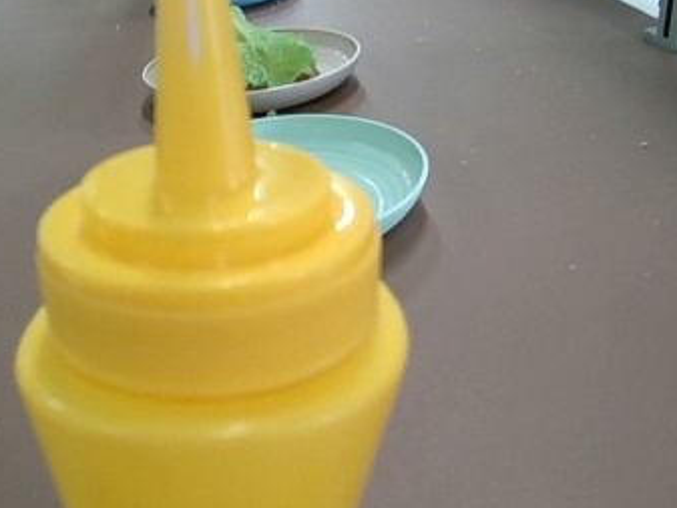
farther from camera (point (336, 59) vs point (294, 352)):
Point (336, 59).
the yellow squeeze bottle seen at (209, 426) z-depth:
7 centimetres.
sensor-to-point (230, 420) distance:
7 centimetres.
line length point (27, 316) to point (294, 352):
39 centimetres.
